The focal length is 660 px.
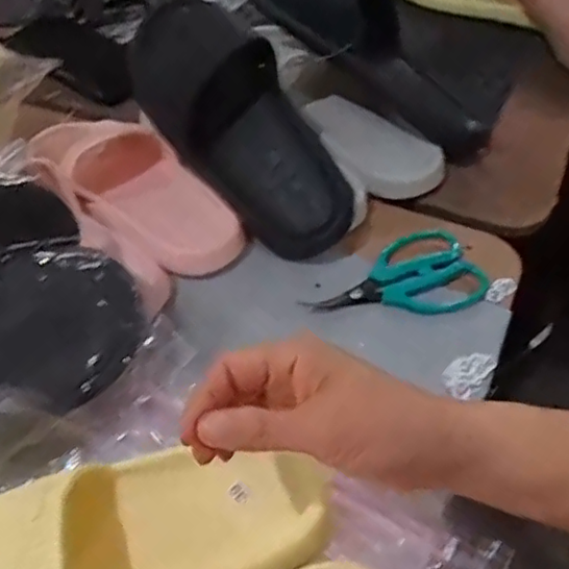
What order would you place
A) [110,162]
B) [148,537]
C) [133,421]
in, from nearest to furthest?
[148,537] < [133,421] < [110,162]

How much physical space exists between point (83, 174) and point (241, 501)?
0.383 m

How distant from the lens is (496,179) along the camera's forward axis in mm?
631

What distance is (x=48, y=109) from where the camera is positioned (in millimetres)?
715

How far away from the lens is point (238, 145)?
560 millimetres

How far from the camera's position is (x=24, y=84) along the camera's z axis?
0.505 metres

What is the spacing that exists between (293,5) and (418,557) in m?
0.504

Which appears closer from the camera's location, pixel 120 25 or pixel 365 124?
pixel 365 124

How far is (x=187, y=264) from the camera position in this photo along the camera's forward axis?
0.533m

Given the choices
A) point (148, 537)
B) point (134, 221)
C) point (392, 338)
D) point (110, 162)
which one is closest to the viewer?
point (148, 537)

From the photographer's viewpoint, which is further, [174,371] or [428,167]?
[428,167]

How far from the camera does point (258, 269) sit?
21.77 inches

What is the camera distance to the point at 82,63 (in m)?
0.768

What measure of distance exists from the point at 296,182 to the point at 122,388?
0.738 feet

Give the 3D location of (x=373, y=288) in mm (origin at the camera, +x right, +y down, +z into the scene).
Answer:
(71, 3, 529)

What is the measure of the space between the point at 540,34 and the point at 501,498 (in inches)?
25.91

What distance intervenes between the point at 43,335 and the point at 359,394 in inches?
9.26

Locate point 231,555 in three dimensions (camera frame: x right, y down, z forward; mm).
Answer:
(-30, 153, 368)

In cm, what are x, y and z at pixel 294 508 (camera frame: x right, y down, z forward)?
(0.6, 13.1, 38.3)

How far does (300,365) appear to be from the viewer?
0.295 meters

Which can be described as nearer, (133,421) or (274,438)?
(274,438)

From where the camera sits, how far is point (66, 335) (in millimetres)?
433

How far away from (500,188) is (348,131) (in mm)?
153
